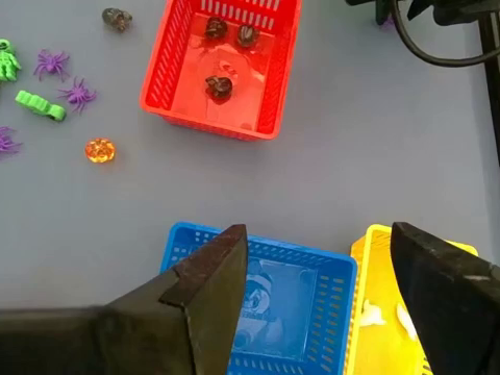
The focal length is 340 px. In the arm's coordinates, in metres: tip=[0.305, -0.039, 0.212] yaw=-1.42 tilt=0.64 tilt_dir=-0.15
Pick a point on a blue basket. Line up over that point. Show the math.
Blue basket: pixel (291, 336)
Spot straight below the gripper: (245, 260)
Error right in the image ≈ 0.044 m
Error up in the image ≈ -0.067 m
Image right, in the arm's axes = (cos(yaw), sin(yaw)) = (cos(-1.42), sin(-1.42)) = (0.150, -0.989)
Image up, in the arm's axes = (-sin(yaw), cos(yaw)) = (0.989, 0.150)
Move = error right × image right + error up × image up = 0.044 × (0.150, -0.989) + (-0.067) × (0.989, 0.150) = (-0.060, -0.054) m
Target = tip + move = (0.305, -0.039) + (-0.060, -0.054) = (0.245, -0.093) m
Distance to move = √((-0.060)² + (-0.054)²) = 0.081 m
Already lined up (within 0.02 m)? 0.081 ≥ 0.02, so no
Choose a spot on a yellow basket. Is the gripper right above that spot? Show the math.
Yellow basket: pixel (383, 352)
Spot straight below the gripper: (245, 260)
Error right in the image ≈ 0.139 m
Error up in the image ≈ -0.086 m
Image right, in the arm's axes = (cos(yaw), sin(yaw)) = (cos(-1.42), sin(-1.42)) = (0.150, -0.989)
Image up, in the arm's axes = (-sin(yaw), cos(yaw)) = (0.989, 0.150)
Move = error right × image right + error up × image up = 0.139 × (0.150, -0.989) + (-0.086) × (0.989, 0.150) = (-0.064, -0.150) m
Target = tip + move = (0.305, -0.039) + (-0.064, -0.150) = (0.241, -0.189) m
Distance to move = √((-0.064)² + (-0.150)²) = 0.163 m
Lined up (within 0.02 m)? 0.163 ≥ 0.02, so no
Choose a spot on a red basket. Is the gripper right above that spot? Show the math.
Red basket: pixel (191, 57)
Spot straight below the gripper: (245, 260)
Error right in the image ≈ -0.063 m
Error up in the image ≈ 0.197 m
Image right, in the arm's axes = (cos(yaw), sin(yaw)) = (cos(-1.42), sin(-1.42)) = (0.150, -0.989)
Image up, in the arm's axes = (-sin(yaw), cos(yaw)) = (0.989, 0.150)
Move = error right × image right + error up × image up = -0.063 × (0.150, -0.989) + 0.197 × (0.989, 0.150) = (0.185, 0.092) m
Target = tip + move = (0.305, -0.039) + (0.185, 0.092) = (0.490, 0.053) m
Distance to move = √(0.185² + 0.092²) = 0.207 m
Lined up (within 0.02 m)? 0.207 ≥ 0.02, so no
